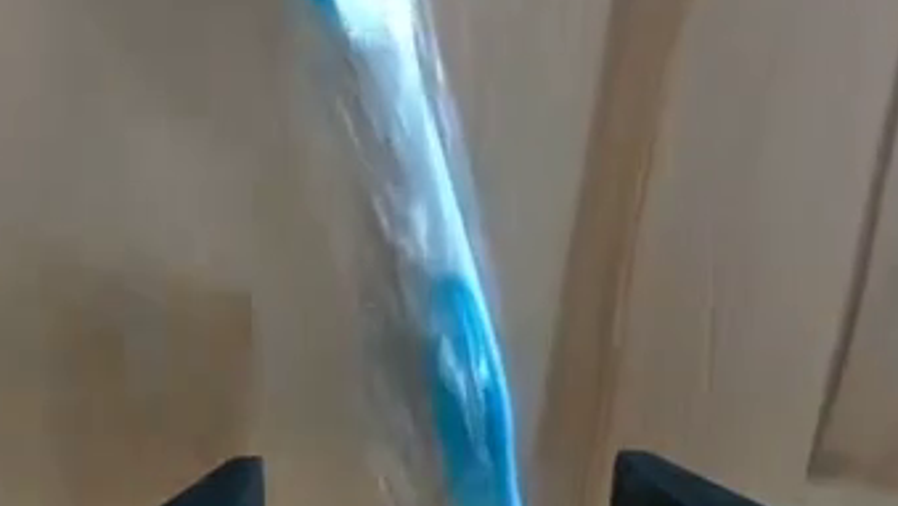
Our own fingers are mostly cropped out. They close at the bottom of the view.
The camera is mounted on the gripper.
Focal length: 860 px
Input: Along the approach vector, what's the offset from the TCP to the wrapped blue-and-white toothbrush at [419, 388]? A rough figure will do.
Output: Still 0.02 m.
